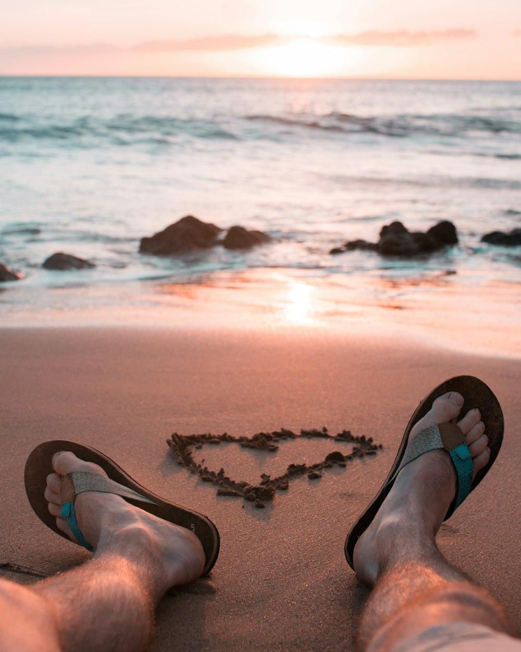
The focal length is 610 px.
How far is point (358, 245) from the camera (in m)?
7.160
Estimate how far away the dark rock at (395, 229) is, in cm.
717.2
